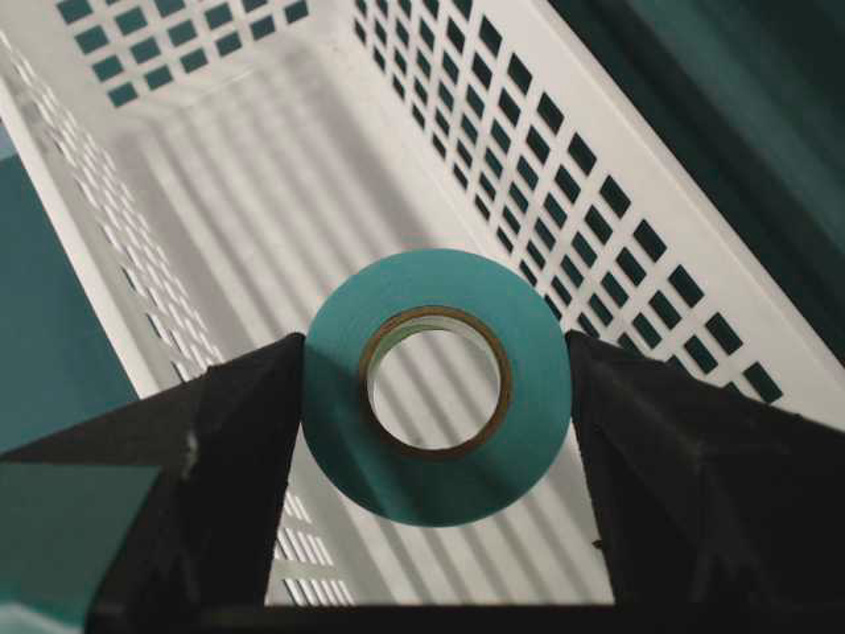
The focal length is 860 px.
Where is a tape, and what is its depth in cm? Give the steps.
Location: (439, 289)
Edges: (437, 250), (437, 525)
Size in the image = 525 - 250 = 275 px
Physical size ≈ 4.9 cm
Depth = focal length · physical size / size in the image = 860 · 4.9 / 275 = 15.3 cm
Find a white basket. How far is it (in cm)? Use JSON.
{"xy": [341, 135], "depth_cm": 35.5}
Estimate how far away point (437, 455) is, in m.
0.147
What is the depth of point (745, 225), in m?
0.343
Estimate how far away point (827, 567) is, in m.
0.077
